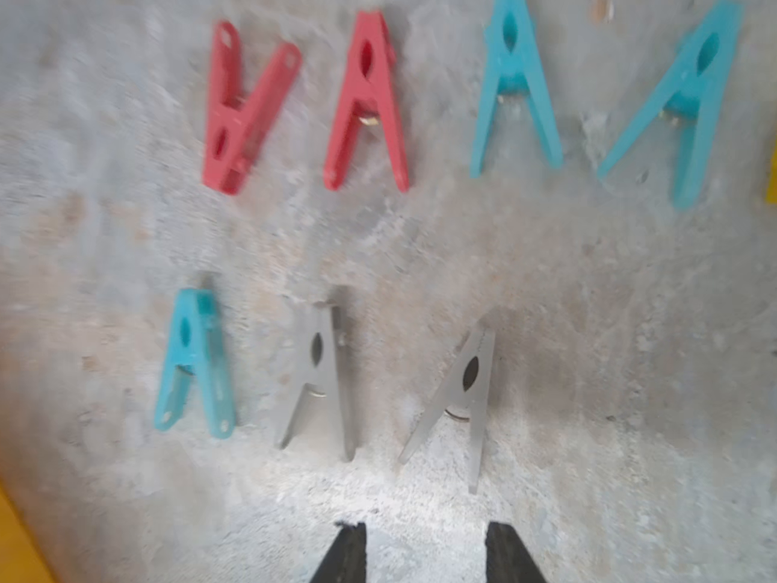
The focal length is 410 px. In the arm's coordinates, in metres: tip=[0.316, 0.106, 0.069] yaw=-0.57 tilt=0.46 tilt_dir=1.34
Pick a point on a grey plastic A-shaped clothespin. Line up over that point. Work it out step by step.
Grey plastic A-shaped clothespin: at (464, 385)
Going straight down, the gripper lands at: (454, 446)
Offset right in the picture ≈ 0.005 m
Offset up in the picture ≈ 0.024 m
Picture right, in the arm's axes = (cos(yaw), sin(yaw)) = (cos(-0.57), sin(-0.57)) = (0.842, -0.540)
Picture up, in the arm's axes = (-sin(yaw), cos(yaw)) = (0.540, 0.842)
Move = offset right · picture right + offset up · picture up = 0.005 · (0.842, -0.540) + 0.024 · (0.540, 0.842) = (0.017, 0.018) m
New position = tip + move = (0.316, 0.106) + (0.017, 0.018) = (0.333, 0.124) m
Distance to move = √(0.017² + 0.018²) = 0.025 m
Already lined up (within 0.02 m)? 0.025 ≥ 0.02, so no
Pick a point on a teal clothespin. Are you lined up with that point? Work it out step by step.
Teal clothespin: at (690, 91)
Going straight down, the gripper lands at: (454, 446)
Offset right in the picture ≈ 0.072 m
Offset up in the picture ≈ 0.110 m
Picture right, in the arm's axes = (cos(yaw), sin(yaw)) = (cos(-0.57), sin(-0.57)) = (0.842, -0.540)
Picture up, in the arm's axes = (-sin(yaw), cos(yaw)) = (0.540, 0.842)
Move = offset right · picture right + offset up · picture up = 0.072 · (0.842, -0.540) + 0.110 · (0.540, 0.842) = (0.120, 0.054) m
New position = tip + move = (0.316, 0.106) + (0.120, 0.054) = (0.436, 0.160) m
Distance to move = √(0.120² + 0.054²) = 0.132 m
Lined up (within 0.02 m)? 0.132 ≥ 0.02, so no
